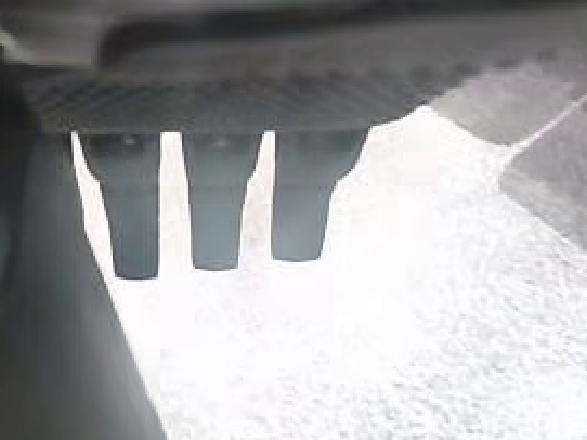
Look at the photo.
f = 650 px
**Question:** Please tell me the depth of the surface at <490, 250> as seen from the camera. Tell me briefly.
**Answer:** Approximately 67.8cm.

**Question:** Please tell me the depth of the surface at <289, 419> as seen from the camera. Tell me briefly.
**Answer:** Approximately 58.2cm.

**Question:** Please tell me the depth of the surface at <577, 365> as seen from the camera. Tell me briefly.
**Answer:** Approximately 61.3cm.

**Question:** Please tell me the depth of the surface at <53, 224> as seen from the camera. Tell me briefly.
**Answer:** Approximately 6.2cm.

**Question:** Please tell me the depth of the surface at <289, 85> as seen from the camera. Tell me briefly.
**Answer:** Approximately 6.9cm.

**Question:** Please tell me the depth of the surface at <133, 118> as seen from the camera. Tell me briefly.
**Answer:** Approximately 7.5cm.

**Question:** Next, the distance between the surface at <289, 419> and the surface at <250, 85>. Answer in a sentence.
**Answer:** That's roughly 54.8cm.

**Question:** How far apart, point to point, are the surface at <133, 118> and the surface at <577, 365>? Answer in a sentence.
**Answer:** It comes to 61.3cm.

